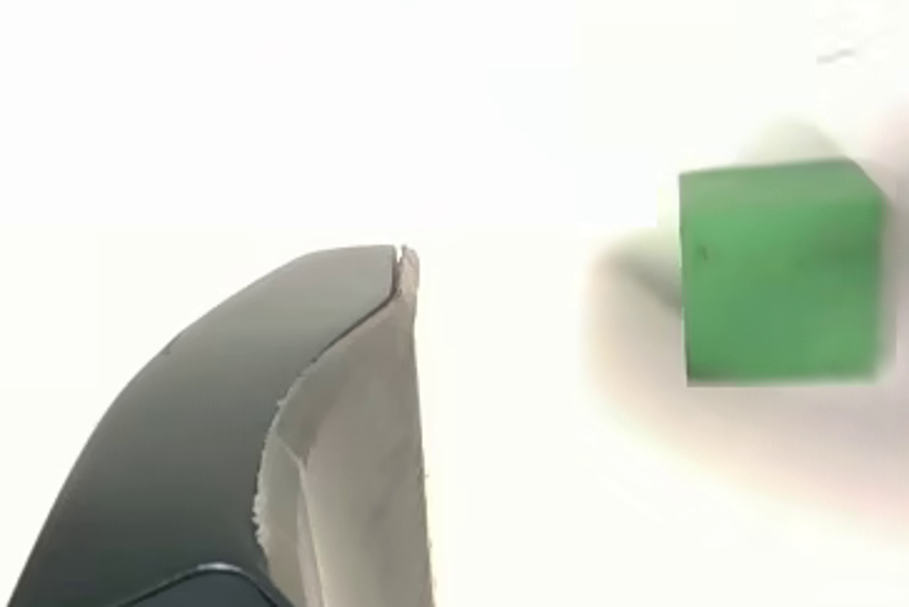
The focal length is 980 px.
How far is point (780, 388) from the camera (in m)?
0.254
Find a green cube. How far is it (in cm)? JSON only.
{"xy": [785, 303], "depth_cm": 21.2}
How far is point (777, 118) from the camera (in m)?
0.229
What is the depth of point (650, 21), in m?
0.227
